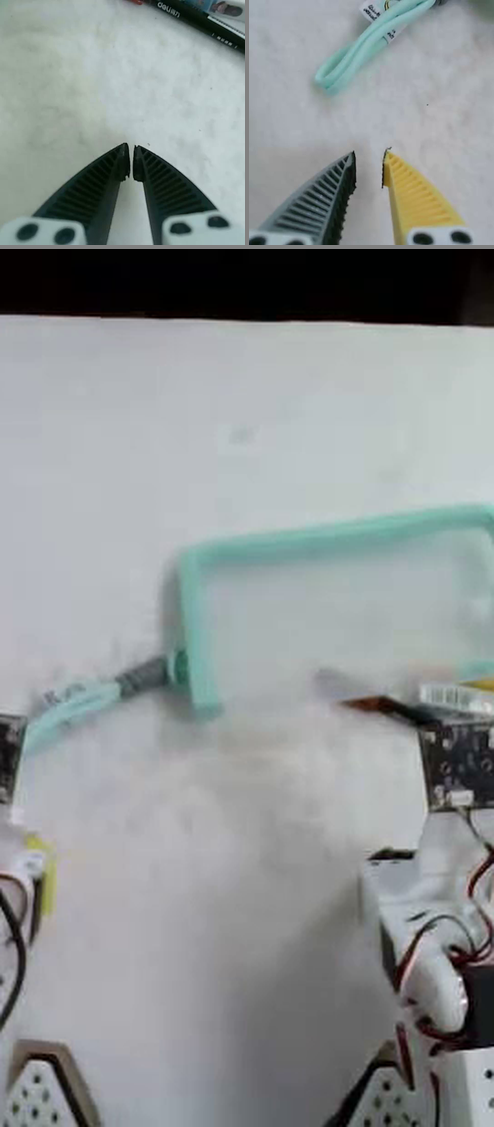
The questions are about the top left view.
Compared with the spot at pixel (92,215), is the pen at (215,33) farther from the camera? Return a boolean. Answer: true
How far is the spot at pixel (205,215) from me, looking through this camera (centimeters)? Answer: 7.8 centimeters
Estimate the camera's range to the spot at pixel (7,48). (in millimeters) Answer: 180 millimeters
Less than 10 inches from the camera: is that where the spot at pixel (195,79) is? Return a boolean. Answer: true
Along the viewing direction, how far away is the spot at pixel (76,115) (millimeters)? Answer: 167 millimeters
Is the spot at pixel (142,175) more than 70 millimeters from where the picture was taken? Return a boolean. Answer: true
